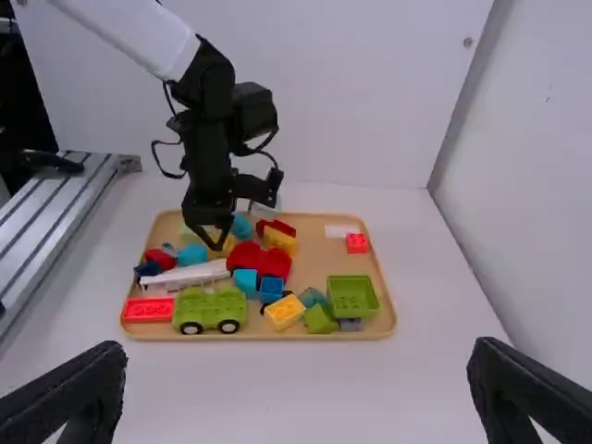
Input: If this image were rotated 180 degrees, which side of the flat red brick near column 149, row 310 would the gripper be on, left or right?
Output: left
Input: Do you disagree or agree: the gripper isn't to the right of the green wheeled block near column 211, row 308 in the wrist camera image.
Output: disagree
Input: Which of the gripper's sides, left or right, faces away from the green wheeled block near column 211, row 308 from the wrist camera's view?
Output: right
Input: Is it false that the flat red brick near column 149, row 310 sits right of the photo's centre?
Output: yes
